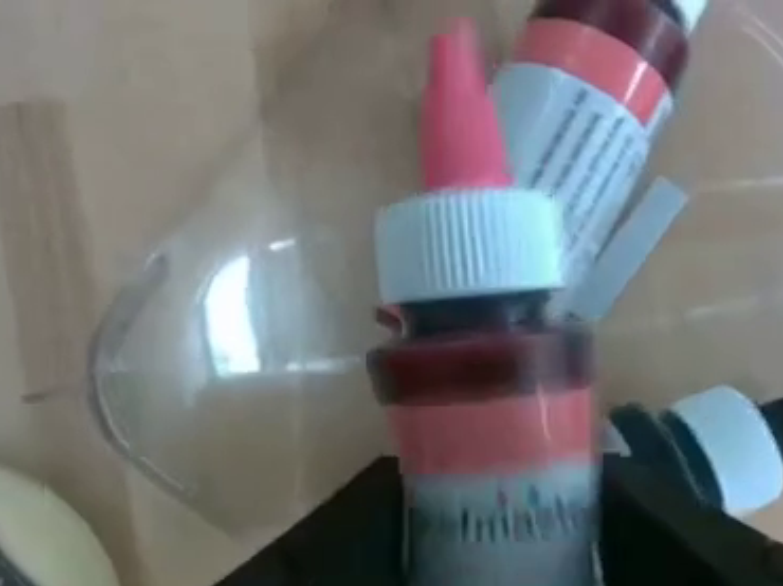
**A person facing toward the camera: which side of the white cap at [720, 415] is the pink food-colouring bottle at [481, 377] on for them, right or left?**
right

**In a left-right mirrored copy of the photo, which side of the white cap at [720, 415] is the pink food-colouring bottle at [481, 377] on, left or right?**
right

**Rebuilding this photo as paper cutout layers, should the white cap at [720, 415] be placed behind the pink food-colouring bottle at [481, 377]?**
yes

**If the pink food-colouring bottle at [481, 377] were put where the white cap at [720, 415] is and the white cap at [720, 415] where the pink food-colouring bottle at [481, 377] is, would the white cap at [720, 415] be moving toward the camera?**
yes

